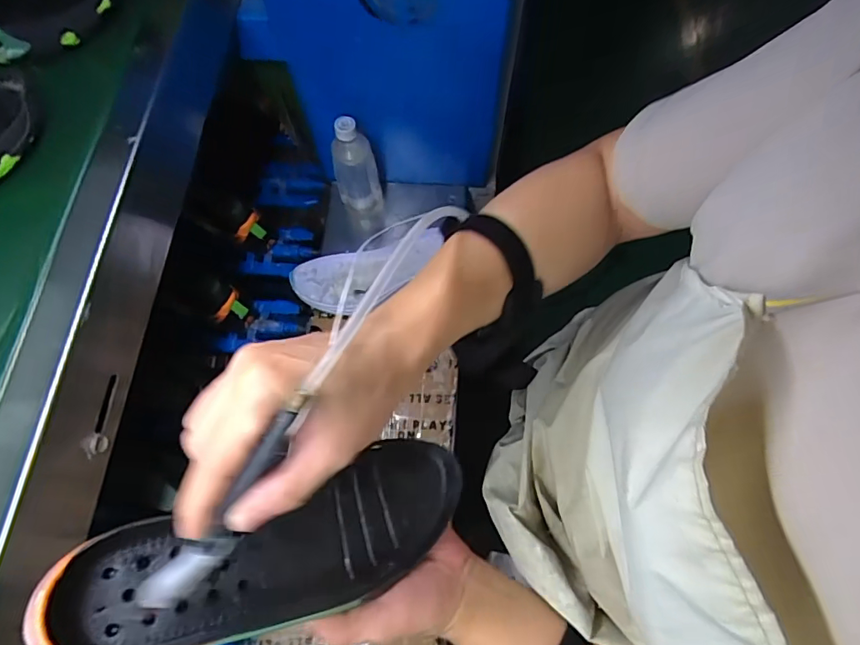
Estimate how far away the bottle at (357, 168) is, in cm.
77.6
